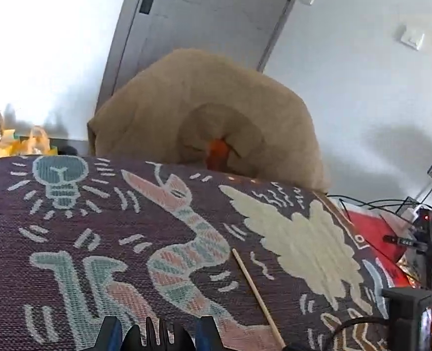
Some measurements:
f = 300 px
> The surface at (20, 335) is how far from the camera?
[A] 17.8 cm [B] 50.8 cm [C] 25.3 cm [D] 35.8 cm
[A]
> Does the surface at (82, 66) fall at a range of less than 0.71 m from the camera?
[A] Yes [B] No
[B]
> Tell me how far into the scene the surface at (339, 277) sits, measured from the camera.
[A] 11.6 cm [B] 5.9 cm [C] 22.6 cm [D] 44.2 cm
[D]
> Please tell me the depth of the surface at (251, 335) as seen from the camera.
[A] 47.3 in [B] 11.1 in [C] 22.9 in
[B]
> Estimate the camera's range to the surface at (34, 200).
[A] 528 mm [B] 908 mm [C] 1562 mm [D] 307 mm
[D]
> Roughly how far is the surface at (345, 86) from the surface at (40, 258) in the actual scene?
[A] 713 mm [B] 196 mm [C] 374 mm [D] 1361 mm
[D]
